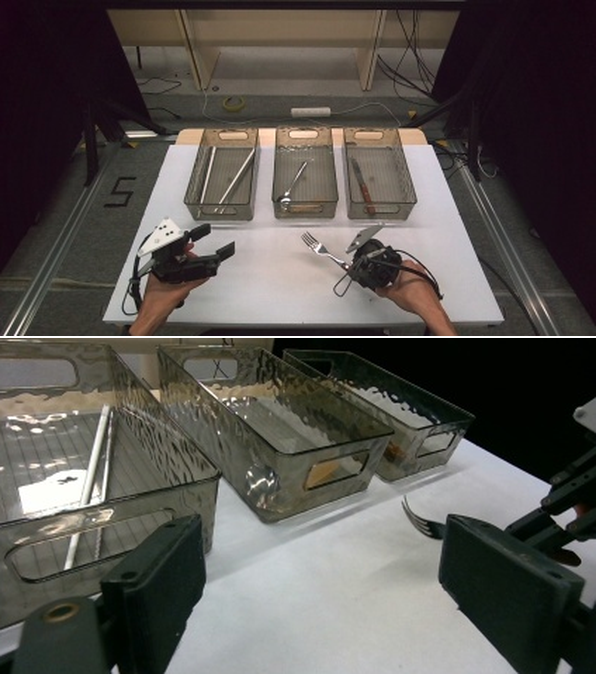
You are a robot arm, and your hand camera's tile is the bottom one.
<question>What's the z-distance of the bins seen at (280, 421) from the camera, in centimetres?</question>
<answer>Maybe 46.9 centimetres.</answer>
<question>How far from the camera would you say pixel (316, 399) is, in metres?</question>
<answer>The depth is 0.412 metres.</answer>
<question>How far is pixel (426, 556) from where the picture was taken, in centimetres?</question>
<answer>31.2 centimetres.</answer>
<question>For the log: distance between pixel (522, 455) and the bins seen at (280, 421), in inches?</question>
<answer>Roughly 23.0 inches.</answer>
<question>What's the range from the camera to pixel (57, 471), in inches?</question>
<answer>Close to 11.3 inches.</answer>
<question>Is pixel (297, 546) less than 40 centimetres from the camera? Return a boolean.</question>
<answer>true</answer>
